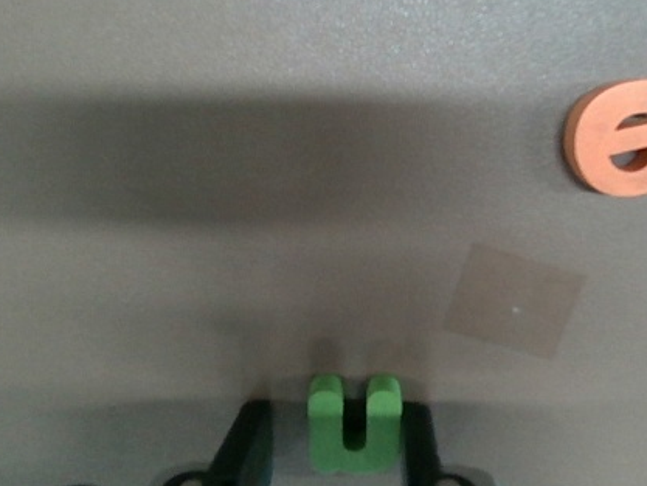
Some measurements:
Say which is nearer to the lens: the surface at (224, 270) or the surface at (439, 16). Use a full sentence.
Of the surface at (224, 270) and the surface at (439, 16), the lower depth value goes to the surface at (439, 16).
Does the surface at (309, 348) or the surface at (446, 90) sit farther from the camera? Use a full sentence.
Of the two, the surface at (309, 348) and the surface at (446, 90), the farther is the surface at (309, 348).
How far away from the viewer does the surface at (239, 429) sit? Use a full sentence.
The surface at (239, 429) is at a depth of 6 inches.
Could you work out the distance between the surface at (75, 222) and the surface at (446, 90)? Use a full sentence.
From the surface at (75, 222) to the surface at (446, 90) it is 4 inches.
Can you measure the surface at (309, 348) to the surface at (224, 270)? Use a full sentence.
The Euclidean distance from the surface at (309, 348) to the surface at (224, 270) measures 1 inch.
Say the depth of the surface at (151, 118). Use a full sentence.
Seen from the camera, the surface at (151, 118) lies at a depth of 6 inches.
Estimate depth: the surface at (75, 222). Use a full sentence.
Along the camera's viewing axis, the surface at (75, 222) is 6 inches out.
